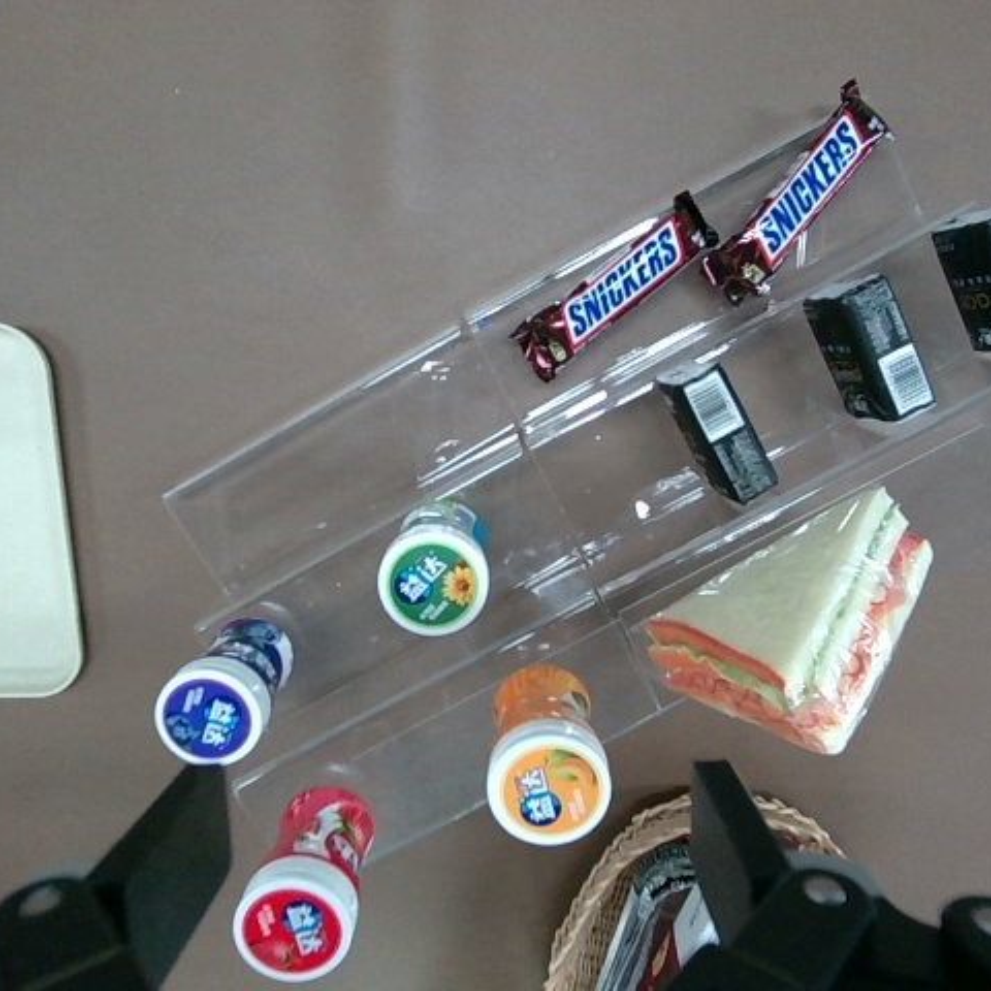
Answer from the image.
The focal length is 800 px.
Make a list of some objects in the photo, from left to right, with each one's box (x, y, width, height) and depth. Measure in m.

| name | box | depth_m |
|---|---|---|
| small white bottle | [155, 617, 138, 147] | 0.404 |
| small white bottle | [233, 787, 143, 196] | 0.355 |
| small white bottle | [378, 500, 111, 136] | 0.396 |
| small white bottle | [487, 665, 126, 181] | 0.350 |
| chocolate bar | [512, 192, 206, 190] | 0.494 |
| wicker basket | [545, 795, 297, 196] | 0.566 |
| chocolate bar | [590, 838, 106, 153] | 0.547 |
| wrapped sandwich | [646, 487, 287, 267] | 0.336 |
| black box | [657, 363, 121, 141] | 0.408 |
| chocolate bar | [702, 81, 190, 225] | 0.490 |
| black box | [803, 275, 132, 146] | 0.402 |

